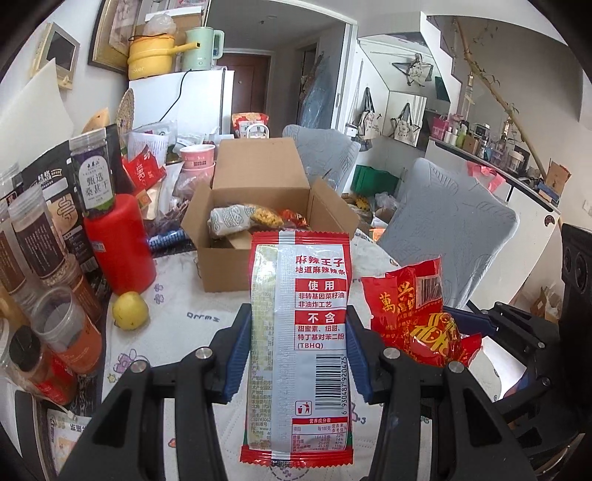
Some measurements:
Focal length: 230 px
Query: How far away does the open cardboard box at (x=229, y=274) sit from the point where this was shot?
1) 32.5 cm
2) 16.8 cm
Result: 1)
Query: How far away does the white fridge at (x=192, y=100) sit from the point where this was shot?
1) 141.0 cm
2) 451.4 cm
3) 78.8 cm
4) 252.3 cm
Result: 3)
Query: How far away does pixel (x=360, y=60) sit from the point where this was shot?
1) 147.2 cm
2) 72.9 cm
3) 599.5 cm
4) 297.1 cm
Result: 1)
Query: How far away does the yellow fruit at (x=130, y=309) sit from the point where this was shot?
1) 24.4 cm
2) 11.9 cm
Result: 1)
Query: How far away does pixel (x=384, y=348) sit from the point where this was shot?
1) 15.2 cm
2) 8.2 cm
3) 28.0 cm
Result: 2)
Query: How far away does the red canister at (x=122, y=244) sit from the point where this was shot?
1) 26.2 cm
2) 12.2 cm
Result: 1)
